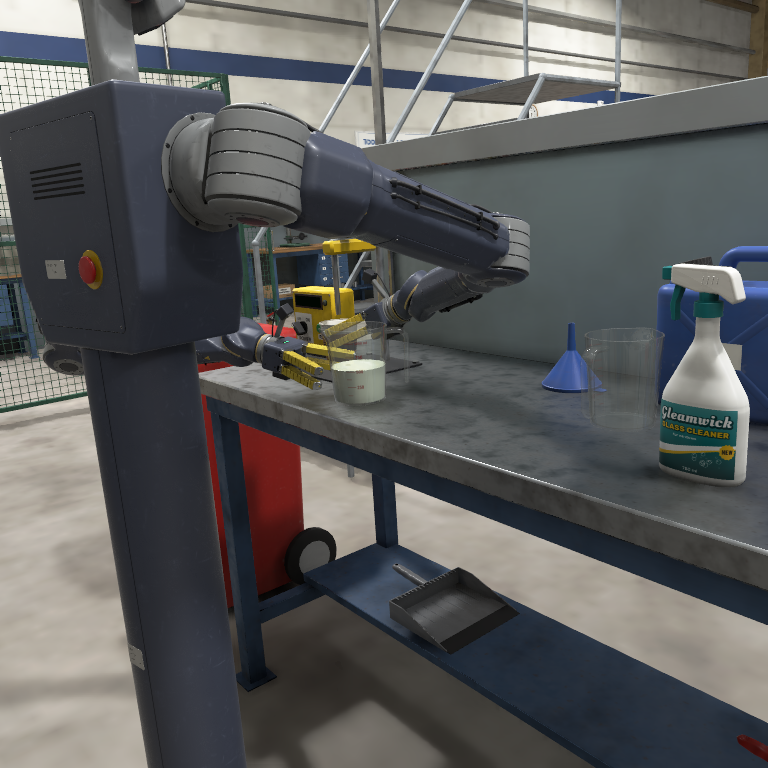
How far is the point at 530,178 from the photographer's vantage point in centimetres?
155.9

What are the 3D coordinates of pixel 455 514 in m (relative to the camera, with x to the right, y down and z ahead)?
(0.292, 0.533, 2.919)

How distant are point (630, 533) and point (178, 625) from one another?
0.629m

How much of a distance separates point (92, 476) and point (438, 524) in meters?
1.881

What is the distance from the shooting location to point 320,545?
2406 millimetres

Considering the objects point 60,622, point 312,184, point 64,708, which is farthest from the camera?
point 60,622

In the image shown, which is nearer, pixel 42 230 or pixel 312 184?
pixel 312 184

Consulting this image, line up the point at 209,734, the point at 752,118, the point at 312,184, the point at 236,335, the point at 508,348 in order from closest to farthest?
the point at 312,184, the point at 209,734, the point at 752,118, the point at 236,335, the point at 508,348

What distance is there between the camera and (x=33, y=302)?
0.993 meters

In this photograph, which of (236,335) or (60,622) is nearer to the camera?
(236,335)

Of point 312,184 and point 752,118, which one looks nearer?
point 312,184

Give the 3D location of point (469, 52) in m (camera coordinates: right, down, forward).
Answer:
(1.328, -5.150, 11.097)

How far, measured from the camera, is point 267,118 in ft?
2.512

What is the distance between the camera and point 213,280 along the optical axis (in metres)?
0.898

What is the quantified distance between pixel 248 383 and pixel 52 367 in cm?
40.1

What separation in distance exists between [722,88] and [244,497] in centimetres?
136.5

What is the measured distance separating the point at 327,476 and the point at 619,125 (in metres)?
2.391

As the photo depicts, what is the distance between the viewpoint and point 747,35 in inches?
646.68

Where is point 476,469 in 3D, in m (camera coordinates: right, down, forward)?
(0.132, 0.122, 1.023)

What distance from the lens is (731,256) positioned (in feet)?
3.694

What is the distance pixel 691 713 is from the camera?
1400mm

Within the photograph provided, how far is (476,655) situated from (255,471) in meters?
0.936

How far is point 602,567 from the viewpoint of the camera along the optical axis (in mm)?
2427
